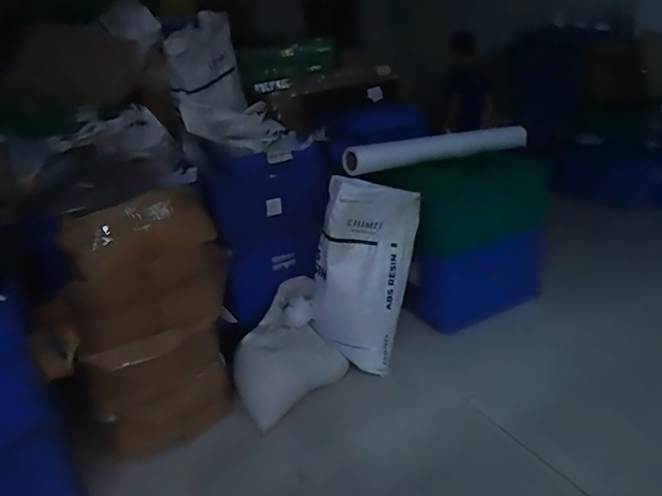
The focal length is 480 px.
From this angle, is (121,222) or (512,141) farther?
(512,141)

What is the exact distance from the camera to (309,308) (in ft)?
6.088

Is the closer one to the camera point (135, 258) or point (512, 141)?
point (135, 258)

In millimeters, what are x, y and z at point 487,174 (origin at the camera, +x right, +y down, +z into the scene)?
(679, -320, 2119)

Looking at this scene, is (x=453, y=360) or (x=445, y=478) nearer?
(x=445, y=478)

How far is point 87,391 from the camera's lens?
4.657 ft

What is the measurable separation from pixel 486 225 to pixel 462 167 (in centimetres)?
28.5

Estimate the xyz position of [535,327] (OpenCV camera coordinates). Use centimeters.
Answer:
(92.6, 35.8, 220.9)

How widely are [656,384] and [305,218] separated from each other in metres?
1.647

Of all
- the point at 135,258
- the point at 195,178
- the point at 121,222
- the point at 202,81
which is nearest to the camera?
the point at 135,258

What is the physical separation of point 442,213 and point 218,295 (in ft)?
3.377

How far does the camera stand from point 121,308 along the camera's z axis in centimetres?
129.6

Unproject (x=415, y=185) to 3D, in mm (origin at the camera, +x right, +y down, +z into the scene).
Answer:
(342, -256, 1977)

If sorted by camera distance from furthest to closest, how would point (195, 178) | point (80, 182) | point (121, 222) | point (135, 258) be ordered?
1. point (195, 178)
2. point (80, 182)
3. point (121, 222)
4. point (135, 258)

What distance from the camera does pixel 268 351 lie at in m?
1.763

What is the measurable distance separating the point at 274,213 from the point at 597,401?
63.45 inches

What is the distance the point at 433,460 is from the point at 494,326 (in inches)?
36.29

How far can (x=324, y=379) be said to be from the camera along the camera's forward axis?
71.49 inches

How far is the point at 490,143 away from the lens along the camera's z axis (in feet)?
6.994

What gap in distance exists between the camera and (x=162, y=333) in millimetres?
1448

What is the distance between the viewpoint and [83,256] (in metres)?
1.340

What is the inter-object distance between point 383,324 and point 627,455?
3.980 ft

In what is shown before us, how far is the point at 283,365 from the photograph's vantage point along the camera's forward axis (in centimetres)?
178.3
